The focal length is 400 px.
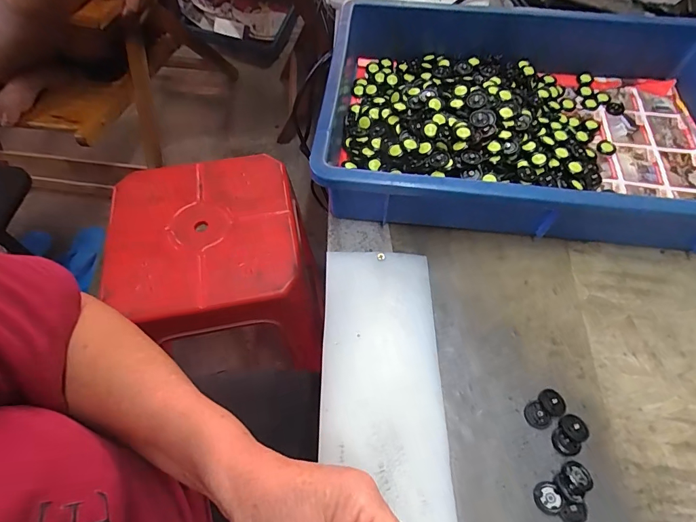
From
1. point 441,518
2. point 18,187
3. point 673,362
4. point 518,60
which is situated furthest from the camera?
point 18,187

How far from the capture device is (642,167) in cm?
42.3

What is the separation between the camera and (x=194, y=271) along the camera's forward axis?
558mm

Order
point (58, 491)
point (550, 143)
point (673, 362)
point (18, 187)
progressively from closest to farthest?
point (58, 491), point (673, 362), point (550, 143), point (18, 187)

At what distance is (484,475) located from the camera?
11.30 inches

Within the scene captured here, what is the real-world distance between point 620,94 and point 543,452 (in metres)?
0.426

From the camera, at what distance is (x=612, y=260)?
37.9 centimetres

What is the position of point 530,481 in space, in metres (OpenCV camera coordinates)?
(0.130, 0.158, 0.286)

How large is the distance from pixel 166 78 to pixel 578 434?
1.494 meters

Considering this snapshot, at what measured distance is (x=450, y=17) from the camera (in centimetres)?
45.3

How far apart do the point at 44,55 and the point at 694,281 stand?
1.087 meters

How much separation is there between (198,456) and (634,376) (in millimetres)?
333

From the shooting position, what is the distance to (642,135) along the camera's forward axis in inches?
17.59

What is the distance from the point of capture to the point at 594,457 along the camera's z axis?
0.963 feet

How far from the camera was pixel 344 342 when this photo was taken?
0.330m

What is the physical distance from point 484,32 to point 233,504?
50.6cm

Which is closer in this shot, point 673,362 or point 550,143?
point 673,362

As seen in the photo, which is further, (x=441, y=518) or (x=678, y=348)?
(x=678, y=348)

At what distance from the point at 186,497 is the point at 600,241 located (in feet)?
1.370

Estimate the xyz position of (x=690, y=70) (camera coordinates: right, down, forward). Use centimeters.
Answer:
(38.9, -21.7, 45.4)

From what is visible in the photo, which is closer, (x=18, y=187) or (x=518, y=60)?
(x=518, y=60)

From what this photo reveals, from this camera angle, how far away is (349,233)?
15.48 inches

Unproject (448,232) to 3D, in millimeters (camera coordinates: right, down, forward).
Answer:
(98, -27, 390)
